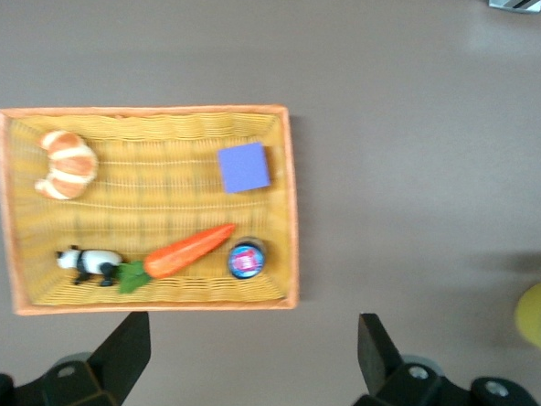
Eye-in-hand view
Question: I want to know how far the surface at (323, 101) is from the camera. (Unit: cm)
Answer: About 54.2cm from the camera.

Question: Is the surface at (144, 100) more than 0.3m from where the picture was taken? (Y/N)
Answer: Y

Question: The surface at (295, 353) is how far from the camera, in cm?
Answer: 56.7cm or so.

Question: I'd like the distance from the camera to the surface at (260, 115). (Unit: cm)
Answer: That's 49.2cm.

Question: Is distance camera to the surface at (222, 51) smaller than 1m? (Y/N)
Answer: Y

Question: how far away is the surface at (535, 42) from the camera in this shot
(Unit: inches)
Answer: Somewhere near 21.3in.

